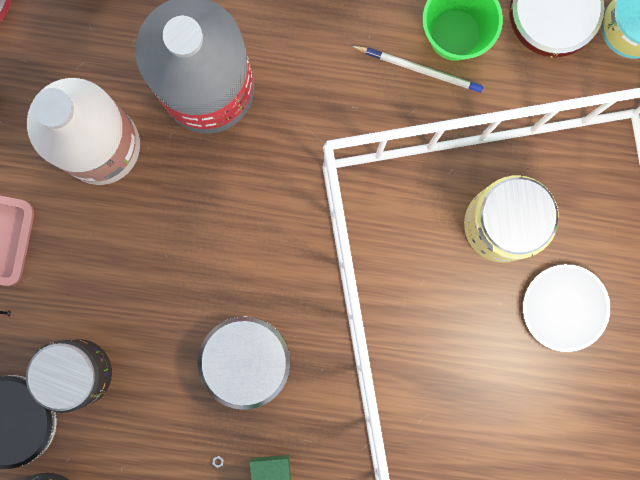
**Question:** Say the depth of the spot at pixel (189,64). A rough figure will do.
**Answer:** approximately 1.4 m

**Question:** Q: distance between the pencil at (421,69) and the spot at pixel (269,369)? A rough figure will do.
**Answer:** approximately 0.3 m

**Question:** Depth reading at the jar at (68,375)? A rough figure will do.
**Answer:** approximately 1.5 m

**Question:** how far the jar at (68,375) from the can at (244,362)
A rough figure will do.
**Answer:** approximately 0.2 m

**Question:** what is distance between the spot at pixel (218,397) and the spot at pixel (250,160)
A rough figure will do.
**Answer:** approximately 0.2 m

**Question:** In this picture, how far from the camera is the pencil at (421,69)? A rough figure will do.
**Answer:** approximately 1.7 m

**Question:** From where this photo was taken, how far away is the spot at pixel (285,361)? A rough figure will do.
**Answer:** approximately 1.6 m

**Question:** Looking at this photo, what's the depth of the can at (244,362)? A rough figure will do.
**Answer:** approximately 1.6 m

